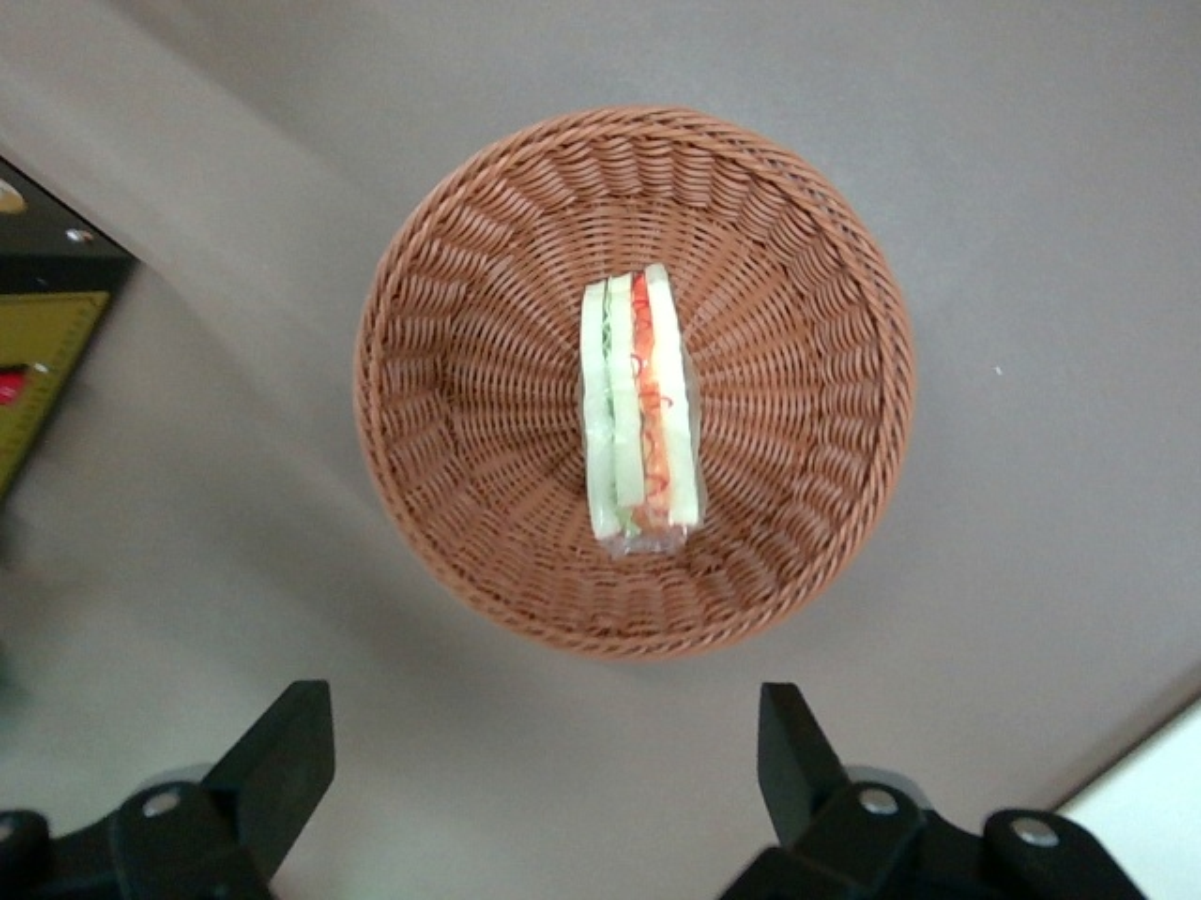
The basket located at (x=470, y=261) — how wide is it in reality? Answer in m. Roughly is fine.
0.29
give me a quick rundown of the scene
A round brown woven basket sits on a plain grey surface with a clear-wrapped sandwich inside it. Two black gripper fingers show at the bottom, open and not holding anything. Part of a yellow and black object is at the left edge, and a pale corner shows at the lower right.
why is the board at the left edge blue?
It isn't blue; the part in view at the left edge is yellow and black.
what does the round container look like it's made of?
woven wicker or rattan
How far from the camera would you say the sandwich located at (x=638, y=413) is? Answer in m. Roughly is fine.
0.34
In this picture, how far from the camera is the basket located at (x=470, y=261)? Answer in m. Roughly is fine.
0.40
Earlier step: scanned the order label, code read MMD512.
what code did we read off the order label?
MMD512
